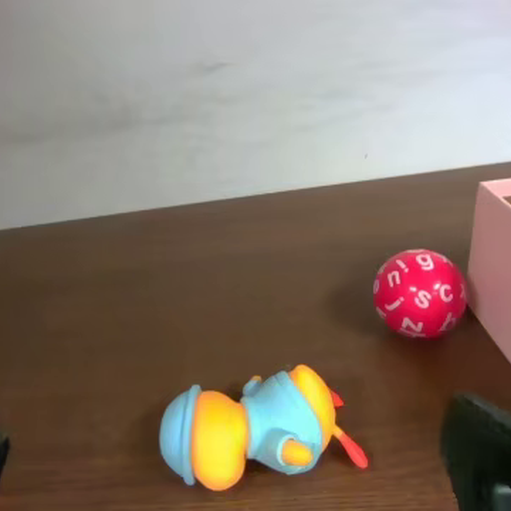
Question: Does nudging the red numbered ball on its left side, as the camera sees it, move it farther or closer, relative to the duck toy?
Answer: Farther

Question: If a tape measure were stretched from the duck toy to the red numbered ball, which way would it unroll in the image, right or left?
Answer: Right

